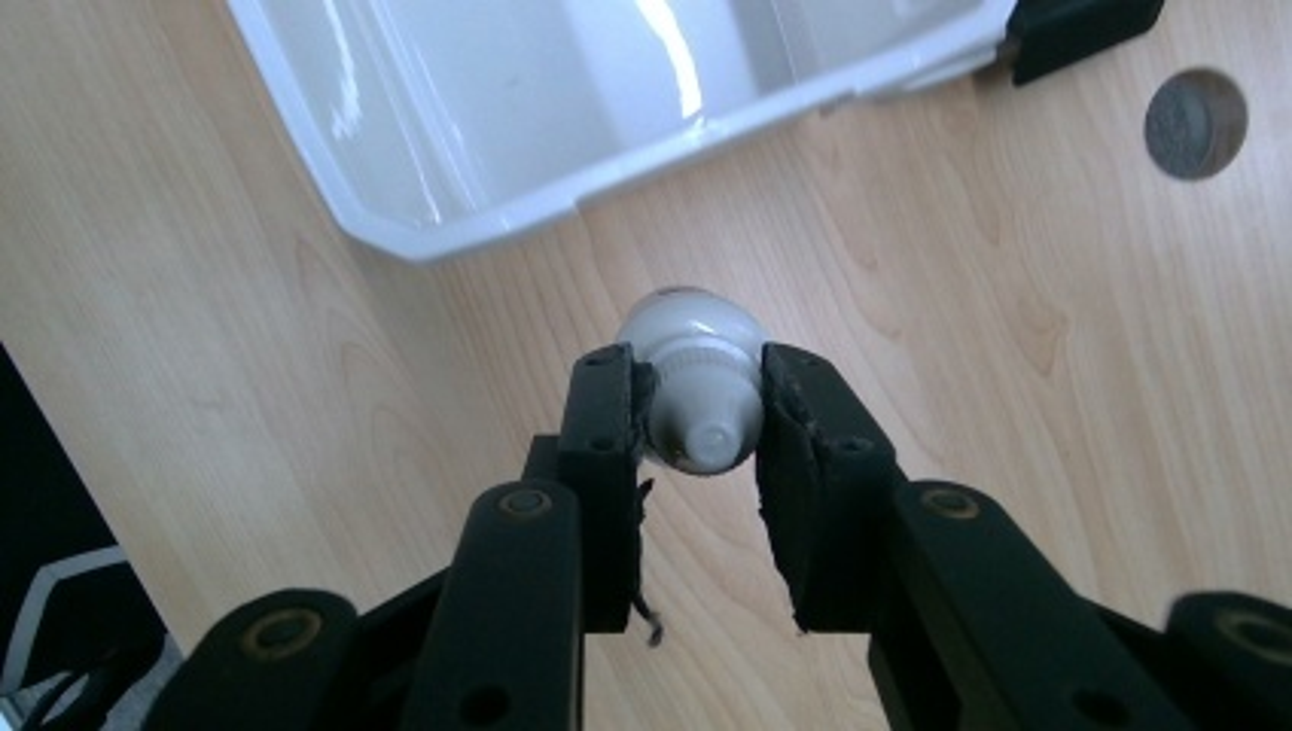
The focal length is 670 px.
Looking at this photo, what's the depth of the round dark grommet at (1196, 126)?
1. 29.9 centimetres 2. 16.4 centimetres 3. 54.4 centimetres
1
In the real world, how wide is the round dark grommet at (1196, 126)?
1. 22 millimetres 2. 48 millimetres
2
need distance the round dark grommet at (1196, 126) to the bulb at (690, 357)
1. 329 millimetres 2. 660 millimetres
1
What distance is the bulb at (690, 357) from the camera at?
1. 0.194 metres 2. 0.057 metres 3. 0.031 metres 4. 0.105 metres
4
